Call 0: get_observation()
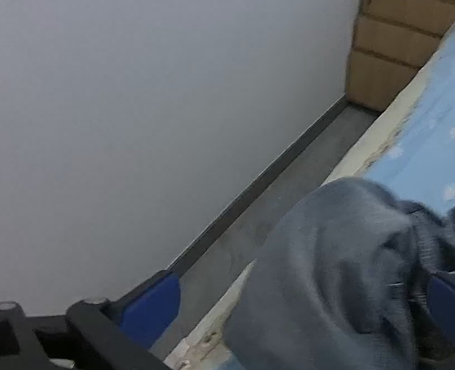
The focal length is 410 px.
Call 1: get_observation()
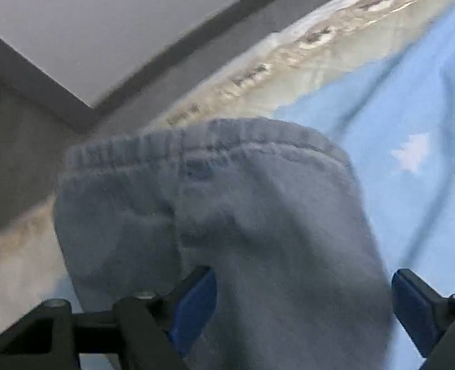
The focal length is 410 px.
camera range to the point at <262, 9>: 0.893 metres
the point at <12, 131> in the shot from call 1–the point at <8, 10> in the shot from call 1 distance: 0.531 metres
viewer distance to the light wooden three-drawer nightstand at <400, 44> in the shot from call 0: 1.325 metres
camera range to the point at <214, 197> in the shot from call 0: 1.169 metres
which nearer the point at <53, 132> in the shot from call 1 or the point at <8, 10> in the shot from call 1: The point at <8, 10> in the shot from call 1
